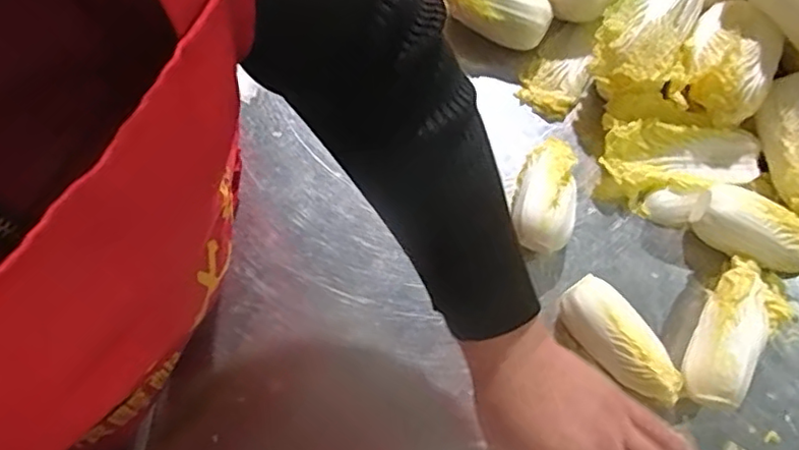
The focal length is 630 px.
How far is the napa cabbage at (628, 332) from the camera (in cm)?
46.9
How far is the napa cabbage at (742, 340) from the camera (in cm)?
47.2
